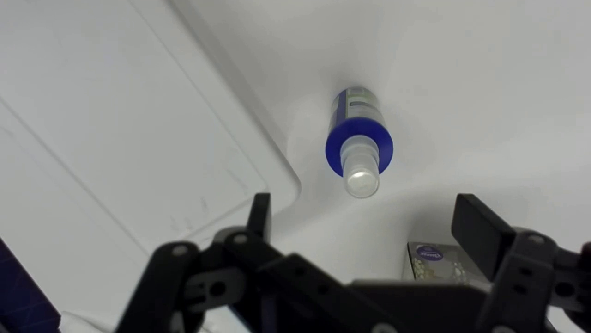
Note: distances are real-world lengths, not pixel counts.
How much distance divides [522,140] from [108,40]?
1.376 ft

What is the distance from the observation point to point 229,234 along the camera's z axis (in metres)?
0.12

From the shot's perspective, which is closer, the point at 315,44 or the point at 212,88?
the point at 212,88

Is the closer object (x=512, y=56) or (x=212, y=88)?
(x=212, y=88)

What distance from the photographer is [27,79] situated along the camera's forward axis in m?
0.29

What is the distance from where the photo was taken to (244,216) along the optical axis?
0.32 meters

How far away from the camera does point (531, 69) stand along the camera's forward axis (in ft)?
1.14

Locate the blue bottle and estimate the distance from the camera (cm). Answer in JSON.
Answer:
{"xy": [357, 105], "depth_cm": 28.9}

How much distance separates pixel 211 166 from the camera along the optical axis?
30.4 centimetres

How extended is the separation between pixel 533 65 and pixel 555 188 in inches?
5.80

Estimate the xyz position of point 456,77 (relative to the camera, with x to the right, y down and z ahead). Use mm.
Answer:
(167, -95, 358)

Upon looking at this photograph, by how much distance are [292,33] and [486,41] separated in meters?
0.20

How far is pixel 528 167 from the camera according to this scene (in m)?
0.39

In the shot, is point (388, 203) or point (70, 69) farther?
point (388, 203)

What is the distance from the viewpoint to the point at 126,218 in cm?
33.4

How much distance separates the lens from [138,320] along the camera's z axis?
3.18 inches

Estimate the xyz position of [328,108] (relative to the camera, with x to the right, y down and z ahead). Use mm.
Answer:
(35, -67, 386)

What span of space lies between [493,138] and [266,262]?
0.37 metres
